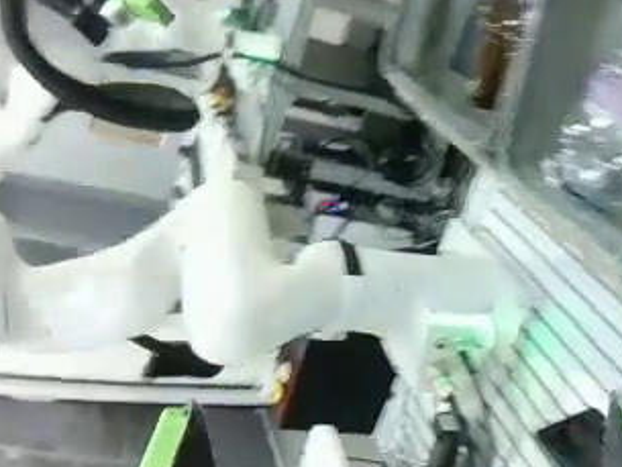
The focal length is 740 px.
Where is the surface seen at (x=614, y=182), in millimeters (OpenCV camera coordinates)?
(227, -38, 521)

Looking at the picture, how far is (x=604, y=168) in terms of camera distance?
20.69 inches

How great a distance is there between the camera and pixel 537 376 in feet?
2.75

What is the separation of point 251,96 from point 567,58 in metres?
1.76

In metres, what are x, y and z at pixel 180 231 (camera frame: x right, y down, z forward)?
(-0.158, -0.002, 0.886)

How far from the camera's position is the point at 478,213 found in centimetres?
102.9

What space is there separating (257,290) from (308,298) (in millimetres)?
73

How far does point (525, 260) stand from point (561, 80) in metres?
0.39

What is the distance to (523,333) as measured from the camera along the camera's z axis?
0.88m

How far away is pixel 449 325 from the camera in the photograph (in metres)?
0.93

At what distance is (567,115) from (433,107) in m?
0.22

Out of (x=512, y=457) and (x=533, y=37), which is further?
(x=512, y=457)

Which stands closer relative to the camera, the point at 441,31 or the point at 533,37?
the point at 533,37

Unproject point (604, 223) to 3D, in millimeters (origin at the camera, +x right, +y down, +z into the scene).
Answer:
(204, -7, 488)

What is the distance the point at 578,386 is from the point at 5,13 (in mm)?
669

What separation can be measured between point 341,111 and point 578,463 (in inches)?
78.40

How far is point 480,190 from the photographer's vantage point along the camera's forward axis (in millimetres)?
1038

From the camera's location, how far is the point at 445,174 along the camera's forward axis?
7.862ft

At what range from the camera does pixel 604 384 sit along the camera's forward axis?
0.73m

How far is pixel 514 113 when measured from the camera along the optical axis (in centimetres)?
55.5
